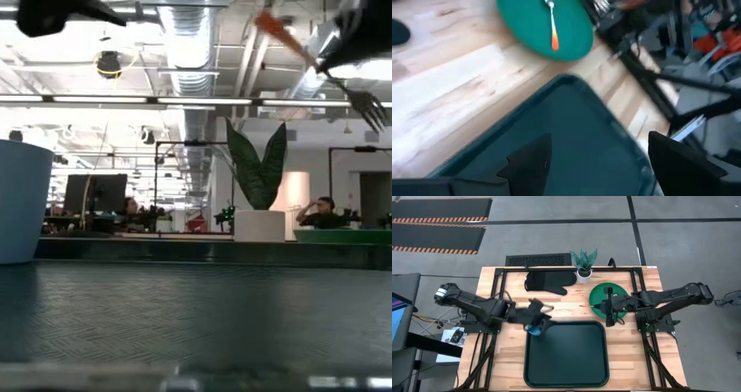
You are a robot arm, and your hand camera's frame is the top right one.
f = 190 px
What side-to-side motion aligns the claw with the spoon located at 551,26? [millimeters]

86 millimeters left

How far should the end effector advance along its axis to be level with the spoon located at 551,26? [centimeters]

41.7 centimeters

